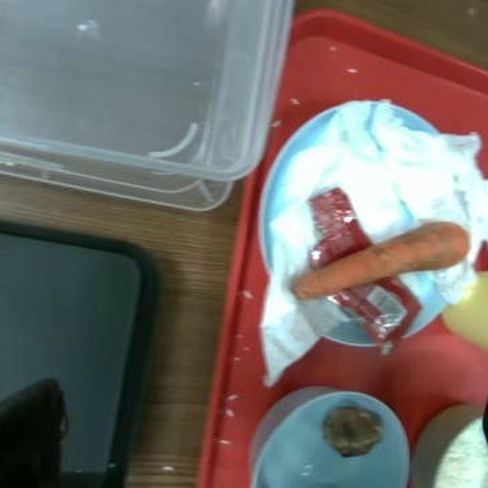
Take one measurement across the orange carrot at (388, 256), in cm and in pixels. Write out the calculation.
Physical size: about 13.5 cm
Edges: (299, 278), (468, 238)
Size in pixels = sqrt((468 - 299)^2 + (278 - 238)^2) = 174 px
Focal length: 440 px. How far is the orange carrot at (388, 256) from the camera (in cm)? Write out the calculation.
Distance = focal length * physical size / size in pixels = 440 * 13.5 / 174 = 34.1 cm
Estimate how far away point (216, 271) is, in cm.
31.5
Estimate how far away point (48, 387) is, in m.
0.089
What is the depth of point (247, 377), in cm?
32.3
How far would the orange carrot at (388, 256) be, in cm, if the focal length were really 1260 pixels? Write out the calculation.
Distance = focal length * physical size / size in pixels = 1260 * 13.5 / 174 = 97.8 cm
